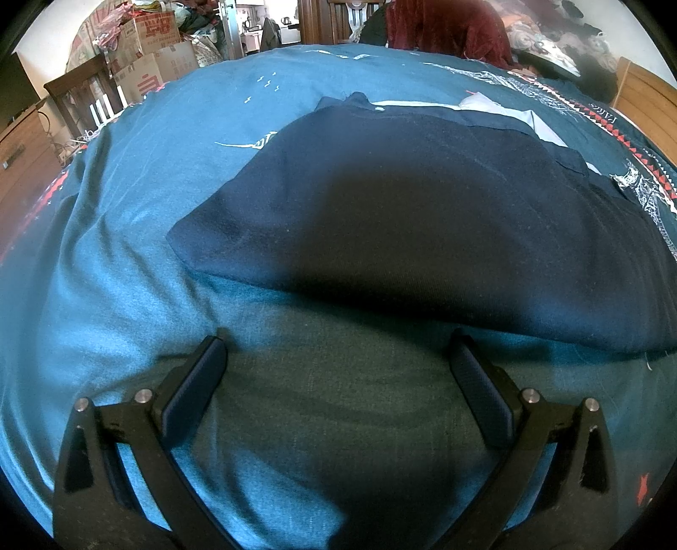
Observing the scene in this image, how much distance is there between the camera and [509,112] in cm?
24.4

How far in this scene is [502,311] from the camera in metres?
0.09

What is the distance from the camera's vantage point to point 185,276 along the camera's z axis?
0.416 ft

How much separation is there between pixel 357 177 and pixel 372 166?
0.050 ft

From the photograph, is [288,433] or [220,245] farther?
[220,245]

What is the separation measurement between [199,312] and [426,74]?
533mm

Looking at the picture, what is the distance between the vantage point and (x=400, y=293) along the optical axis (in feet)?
0.33

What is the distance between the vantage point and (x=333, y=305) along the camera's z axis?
117 millimetres

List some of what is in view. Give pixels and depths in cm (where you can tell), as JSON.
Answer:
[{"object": "navy garment", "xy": [423, 220], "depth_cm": 12.5}, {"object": "bed", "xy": [126, 178]}]

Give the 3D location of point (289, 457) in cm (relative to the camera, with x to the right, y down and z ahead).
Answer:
(-1.8, 7.1, 7.9)

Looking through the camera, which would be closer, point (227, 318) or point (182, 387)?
point (182, 387)

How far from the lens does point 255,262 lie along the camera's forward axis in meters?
0.11

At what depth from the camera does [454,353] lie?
9.9cm

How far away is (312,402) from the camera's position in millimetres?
94

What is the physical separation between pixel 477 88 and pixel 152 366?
58.5 cm

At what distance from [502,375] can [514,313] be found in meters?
0.03

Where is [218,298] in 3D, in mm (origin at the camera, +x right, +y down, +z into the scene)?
(-59, 15, 122)
